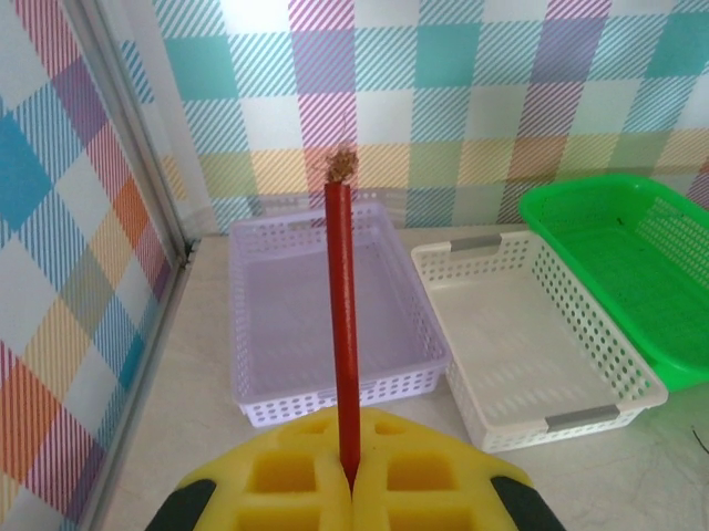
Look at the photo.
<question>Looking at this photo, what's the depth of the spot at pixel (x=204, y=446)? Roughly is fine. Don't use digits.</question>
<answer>twenty inches</answer>
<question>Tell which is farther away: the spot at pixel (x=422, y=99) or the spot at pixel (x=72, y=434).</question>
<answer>the spot at pixel (x=422, y=99)</answer>
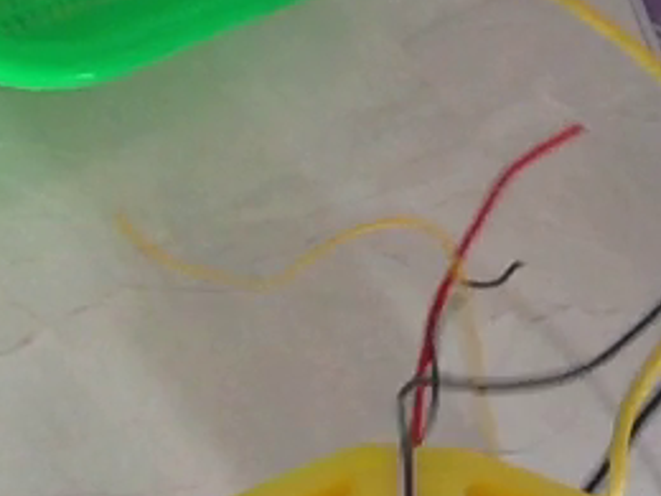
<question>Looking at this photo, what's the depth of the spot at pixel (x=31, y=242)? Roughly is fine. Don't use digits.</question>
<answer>sixteen inches</answer>
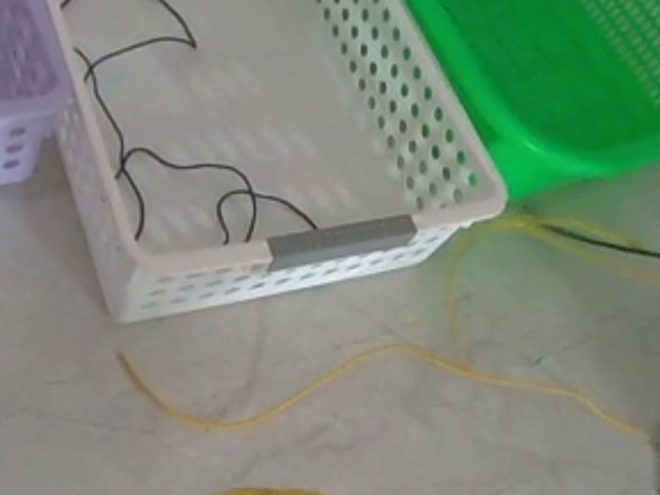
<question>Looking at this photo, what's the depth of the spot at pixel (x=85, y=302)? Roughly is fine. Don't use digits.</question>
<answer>eighteen inches</answer>
